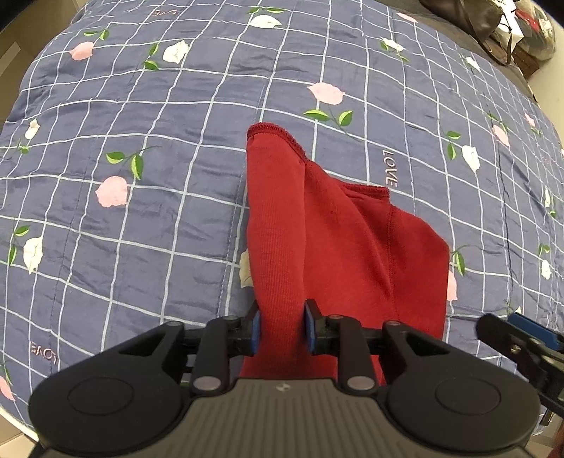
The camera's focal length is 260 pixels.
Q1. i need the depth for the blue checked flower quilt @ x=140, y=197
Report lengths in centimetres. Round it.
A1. 27 cm.

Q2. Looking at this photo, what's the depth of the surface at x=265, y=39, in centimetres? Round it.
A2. 33 cm.

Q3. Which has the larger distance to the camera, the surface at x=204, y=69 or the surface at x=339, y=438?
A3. The surface at x=204, y=69.

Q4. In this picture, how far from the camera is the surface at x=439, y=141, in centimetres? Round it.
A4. 34 cm.

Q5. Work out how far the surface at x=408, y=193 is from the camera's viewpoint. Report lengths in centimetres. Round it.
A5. 31 cm.

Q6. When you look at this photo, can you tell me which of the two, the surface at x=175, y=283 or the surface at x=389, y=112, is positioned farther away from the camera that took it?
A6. The surface at x=389, y=112.

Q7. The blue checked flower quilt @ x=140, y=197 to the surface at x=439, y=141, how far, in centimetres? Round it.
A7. 43 cm.

